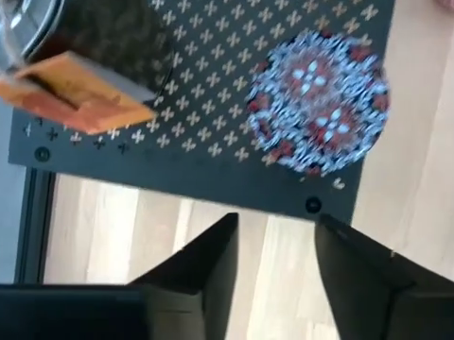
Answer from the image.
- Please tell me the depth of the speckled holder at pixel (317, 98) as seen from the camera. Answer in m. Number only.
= 0.133
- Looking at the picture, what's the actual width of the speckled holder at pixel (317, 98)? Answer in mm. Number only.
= 60
